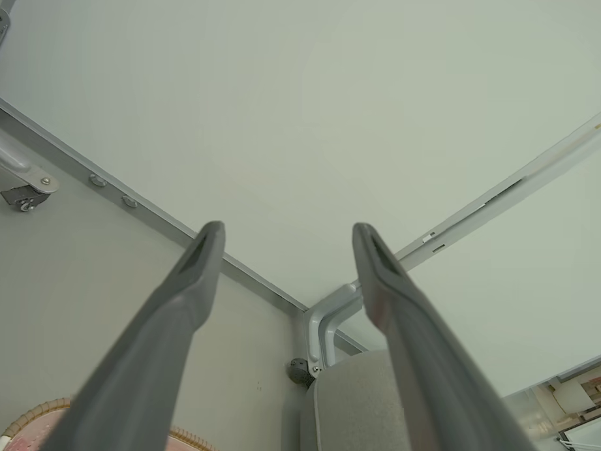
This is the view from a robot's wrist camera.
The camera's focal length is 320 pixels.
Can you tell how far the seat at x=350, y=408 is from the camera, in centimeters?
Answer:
From the lens, the seat at x=350, y=408 is about 60.2 cm away.
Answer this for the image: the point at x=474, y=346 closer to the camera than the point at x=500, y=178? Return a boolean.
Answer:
False
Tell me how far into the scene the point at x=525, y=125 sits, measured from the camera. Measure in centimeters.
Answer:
Relative to the camera, the point at x=525, y=125 sits at a depth of 64.9 cm.
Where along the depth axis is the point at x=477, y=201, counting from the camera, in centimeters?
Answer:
The point at x=477, y=201 is at a depth of 75.7 cm.
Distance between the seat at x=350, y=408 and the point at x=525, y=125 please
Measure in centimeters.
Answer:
From the seat at x=350, y=408 to the point at x=525, y=125 it is 64.3 cm.
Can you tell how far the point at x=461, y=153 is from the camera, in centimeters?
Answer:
The distance between the camera and the point at x=461, y=153 comes out to 67.9 cm.
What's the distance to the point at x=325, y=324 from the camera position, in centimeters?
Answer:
The point at x=325, y=324 lies at roughly 92.5 cm from the camera.
